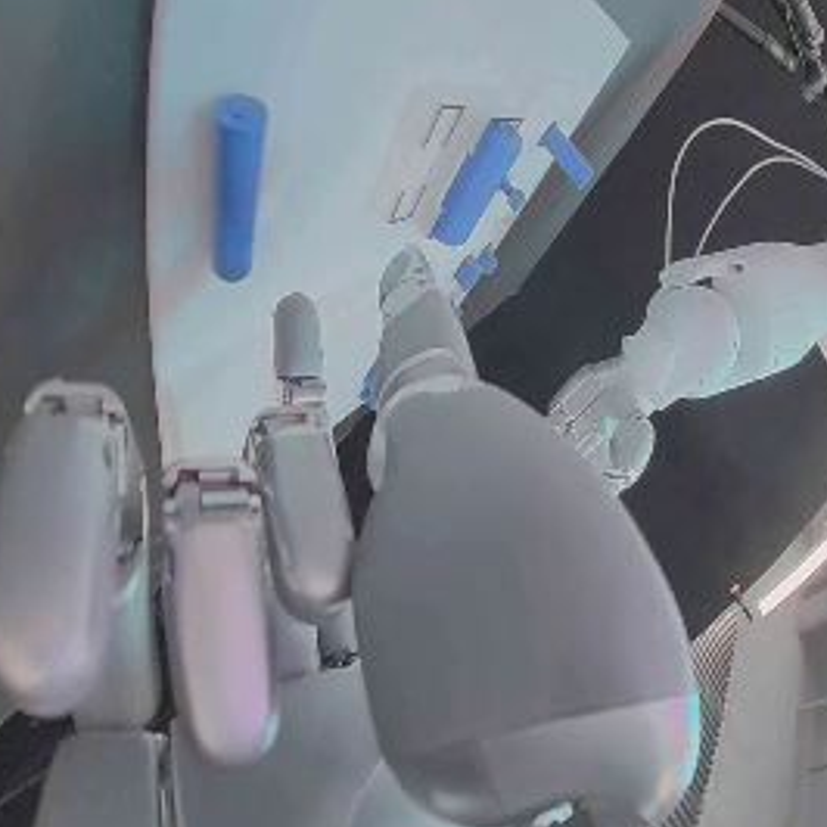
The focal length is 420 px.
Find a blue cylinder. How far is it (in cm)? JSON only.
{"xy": [237, 119], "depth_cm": 9.2}
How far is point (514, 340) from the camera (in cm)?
95.7
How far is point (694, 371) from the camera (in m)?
0.331
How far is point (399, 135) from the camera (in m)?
0.164
